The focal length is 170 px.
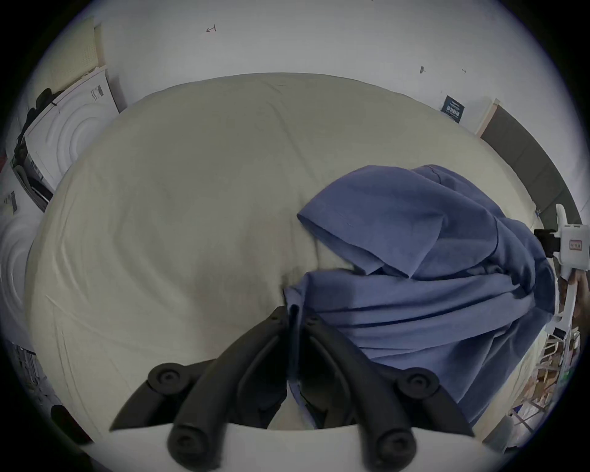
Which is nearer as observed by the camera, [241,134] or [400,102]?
[241,134]

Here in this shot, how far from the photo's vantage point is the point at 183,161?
0.163m

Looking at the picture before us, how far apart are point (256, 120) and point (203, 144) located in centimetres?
8.6

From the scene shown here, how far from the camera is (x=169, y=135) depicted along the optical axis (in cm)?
20.0

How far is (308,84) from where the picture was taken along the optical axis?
14.49 inches

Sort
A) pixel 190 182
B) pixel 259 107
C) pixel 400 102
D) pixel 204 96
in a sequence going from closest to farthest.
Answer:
pixel 190 182 < pixel 259 107 < pixel 204 96 < pixel 400 102

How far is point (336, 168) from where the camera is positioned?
0.166 m

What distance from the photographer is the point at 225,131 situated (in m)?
0.196

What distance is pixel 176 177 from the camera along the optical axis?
15.1 centimetres

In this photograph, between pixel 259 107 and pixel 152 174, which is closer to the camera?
pixel 152 174

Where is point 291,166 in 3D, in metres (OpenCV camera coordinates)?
(-0.004, -0.072, 0.169)

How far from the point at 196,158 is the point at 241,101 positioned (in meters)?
0.206

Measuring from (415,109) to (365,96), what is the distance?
223 millimetres

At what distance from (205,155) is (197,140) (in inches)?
1.87

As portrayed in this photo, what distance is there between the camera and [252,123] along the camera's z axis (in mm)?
206

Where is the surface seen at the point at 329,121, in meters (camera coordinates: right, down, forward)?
(0.051, -0.172, 0.221)

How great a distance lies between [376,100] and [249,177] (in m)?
0.468

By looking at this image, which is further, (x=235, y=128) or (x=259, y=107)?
(x=259, y=107)

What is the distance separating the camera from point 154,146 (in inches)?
7.32

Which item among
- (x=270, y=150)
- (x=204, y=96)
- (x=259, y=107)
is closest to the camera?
(x=270, y=150)

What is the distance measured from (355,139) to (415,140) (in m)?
0.151

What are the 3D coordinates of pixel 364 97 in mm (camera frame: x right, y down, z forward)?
(189, -379, 348)

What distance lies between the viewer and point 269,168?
167 mm
